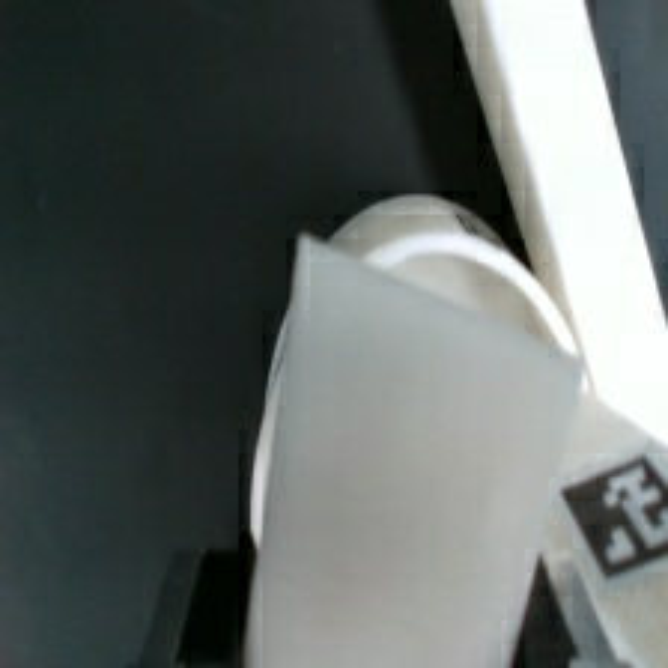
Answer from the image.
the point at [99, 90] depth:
142 millimetres
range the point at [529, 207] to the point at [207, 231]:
97 millimetres
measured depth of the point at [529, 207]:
131 millimetres
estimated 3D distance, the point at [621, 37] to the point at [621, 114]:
13 millimetres
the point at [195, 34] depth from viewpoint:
139 millimetres
